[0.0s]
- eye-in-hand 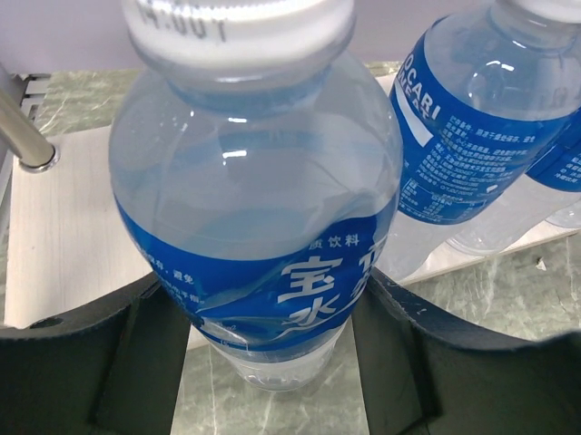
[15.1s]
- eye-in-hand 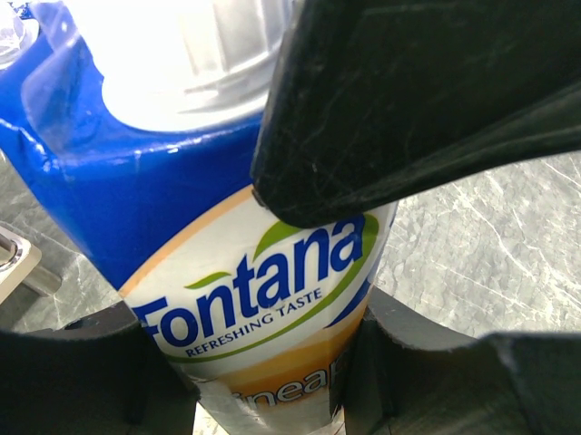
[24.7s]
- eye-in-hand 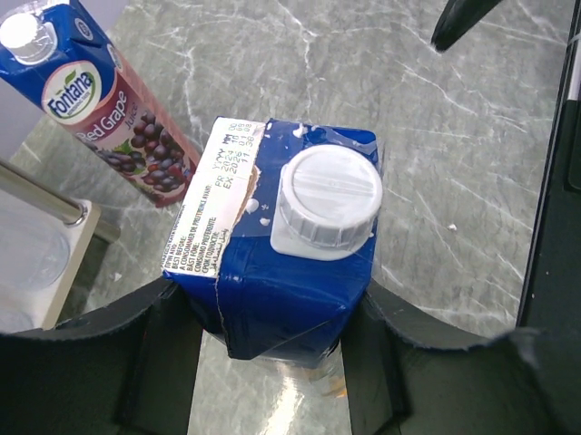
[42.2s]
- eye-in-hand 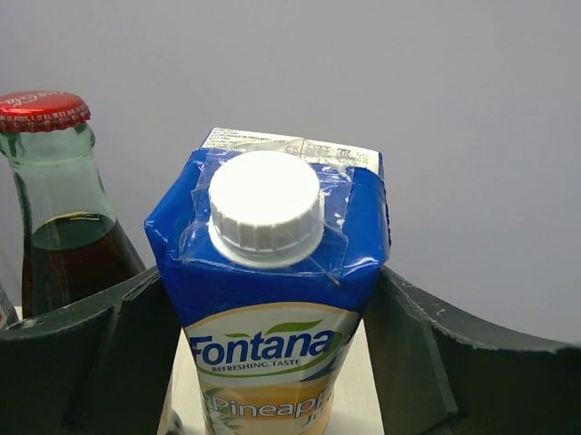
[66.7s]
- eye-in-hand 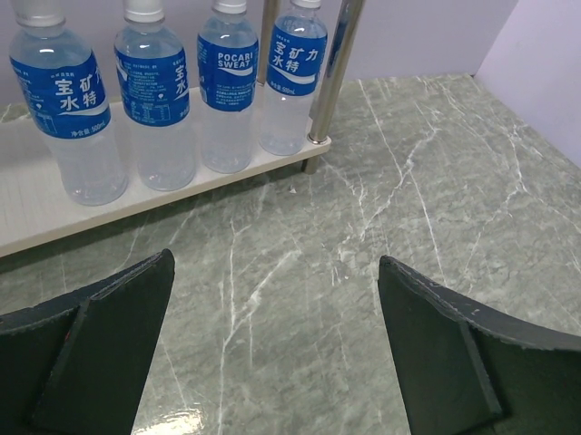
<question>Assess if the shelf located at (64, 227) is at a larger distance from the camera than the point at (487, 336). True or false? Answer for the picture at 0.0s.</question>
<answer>True</answer>
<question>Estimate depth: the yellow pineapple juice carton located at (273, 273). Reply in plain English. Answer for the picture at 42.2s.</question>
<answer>From where the picture was taken, the yellow pineapple juice carton located at (273, 273) is about 0.097 metres away.</answer>
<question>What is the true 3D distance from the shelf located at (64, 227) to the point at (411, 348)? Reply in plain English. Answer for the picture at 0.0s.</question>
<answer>A string stretched from the shelf located at (64, 227) to the point at (411, 348) would measure 0.271 metres.</answer>
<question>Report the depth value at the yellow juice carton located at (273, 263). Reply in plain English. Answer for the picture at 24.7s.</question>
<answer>In camera coordinates, the yellow juice carton located at (273, 263) has a depth of 0.097 metres.</answer>
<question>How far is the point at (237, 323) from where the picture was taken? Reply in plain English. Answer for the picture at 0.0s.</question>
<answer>The camera sees the point at (237, 323) at a depth of 0.082 metres.</answer>
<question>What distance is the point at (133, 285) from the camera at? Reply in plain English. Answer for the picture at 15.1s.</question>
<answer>Seen from the camera, the point at (133, 285) lies at a depth of 0.060 metres.</answer>
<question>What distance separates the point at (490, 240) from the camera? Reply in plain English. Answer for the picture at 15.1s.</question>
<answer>The point at (490, 240) lies at roughly 0.362 metres from the camera.</answer>
